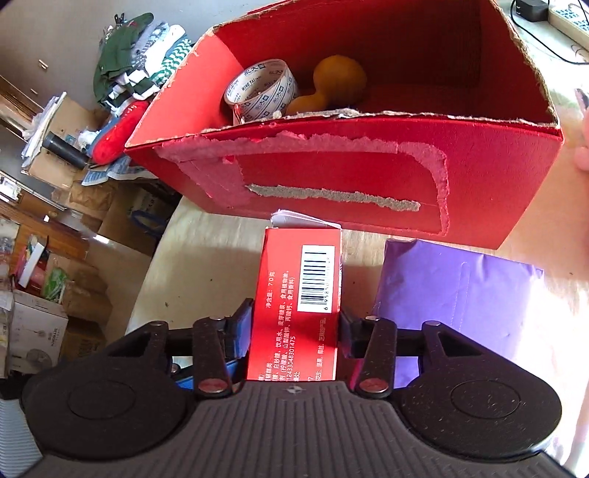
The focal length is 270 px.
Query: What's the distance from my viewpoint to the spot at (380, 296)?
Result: approximately 13.5 centimetres
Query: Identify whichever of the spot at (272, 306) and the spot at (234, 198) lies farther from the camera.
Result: the spot at (234, 198)
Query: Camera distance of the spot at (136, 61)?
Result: approximately 45.6 centimetres
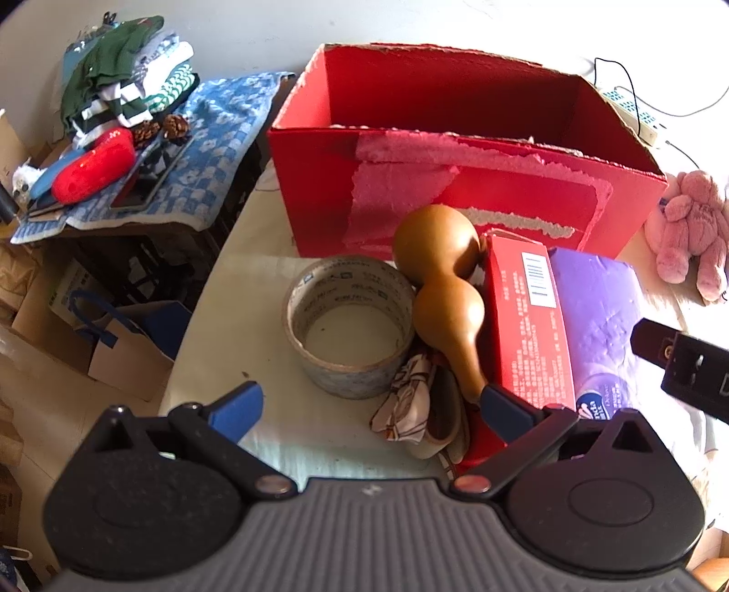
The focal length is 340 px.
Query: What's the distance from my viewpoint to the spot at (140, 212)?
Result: approximately 35.4 centimetres
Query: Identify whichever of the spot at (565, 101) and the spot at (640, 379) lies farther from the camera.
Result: the spot at (565, 101)
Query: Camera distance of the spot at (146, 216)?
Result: approximately 35.0 centimetres
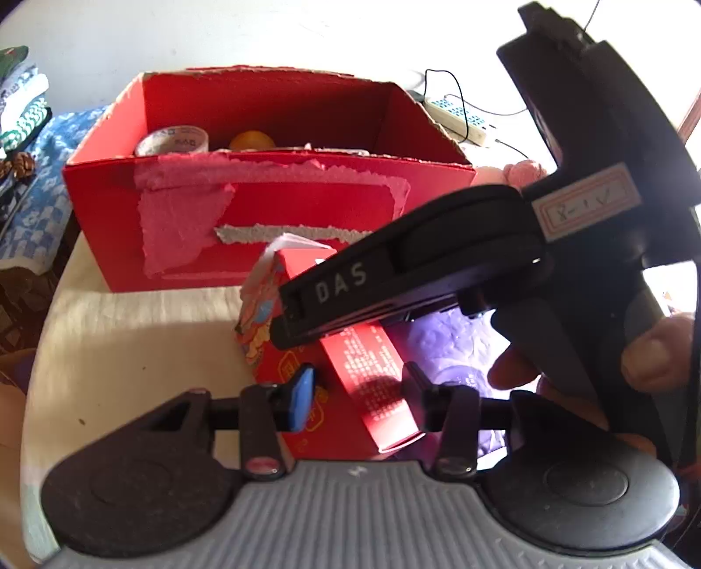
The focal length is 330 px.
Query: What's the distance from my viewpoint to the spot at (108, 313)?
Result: approximately 21.1 centimetres
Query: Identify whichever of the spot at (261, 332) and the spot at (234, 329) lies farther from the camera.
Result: the spot at (234, 329)
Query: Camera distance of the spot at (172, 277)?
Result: approximately 23.1 centimetres
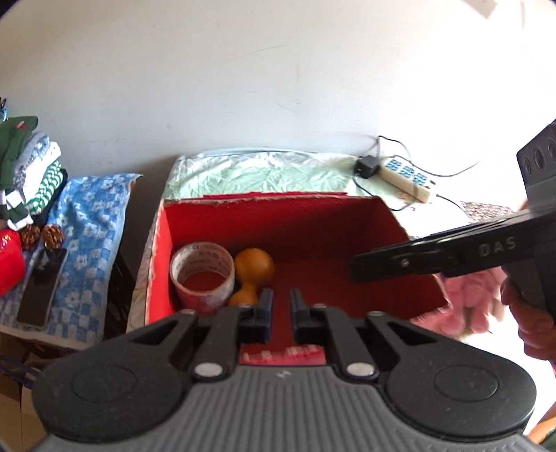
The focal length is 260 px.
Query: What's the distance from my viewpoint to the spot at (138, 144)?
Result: approximately 55.3 centimetres
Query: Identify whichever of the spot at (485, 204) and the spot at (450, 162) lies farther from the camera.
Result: the spot at (485, 204)
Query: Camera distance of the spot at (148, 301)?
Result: approximately 18.3 centimetres
